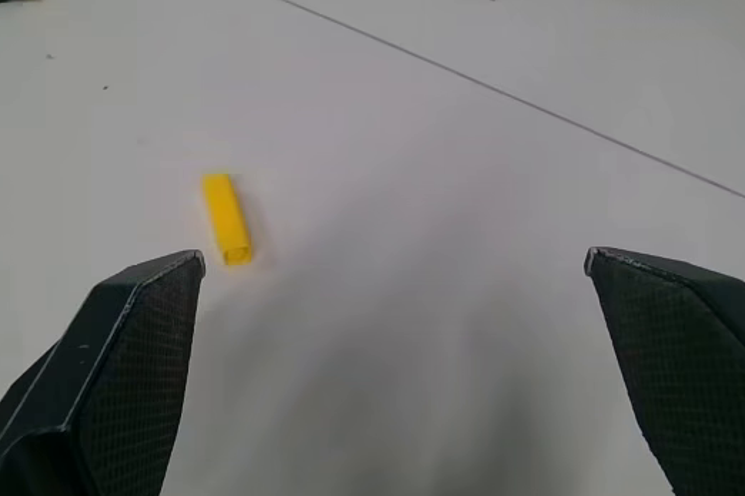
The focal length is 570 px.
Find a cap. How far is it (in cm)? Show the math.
Pixel: (224, 215)
Edges: (210, 224), (245, 213)
Span in the image = sqrt((245 - 210)**2 + (224 - 213)**2) = 37 px
Actual span ~ 1.1 cm
Distance = focal length * actual span / span in the image = 570 * 1.1 / 37 = 16.9 cm
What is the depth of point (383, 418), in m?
0.134
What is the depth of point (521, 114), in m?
0.221
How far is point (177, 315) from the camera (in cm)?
8.9
